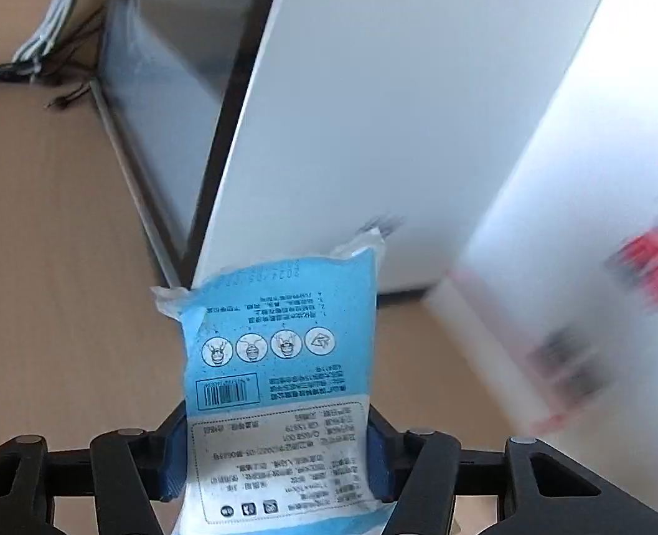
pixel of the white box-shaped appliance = (x=394, y=73)
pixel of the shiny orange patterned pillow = Shiny orange patterned pillow not found
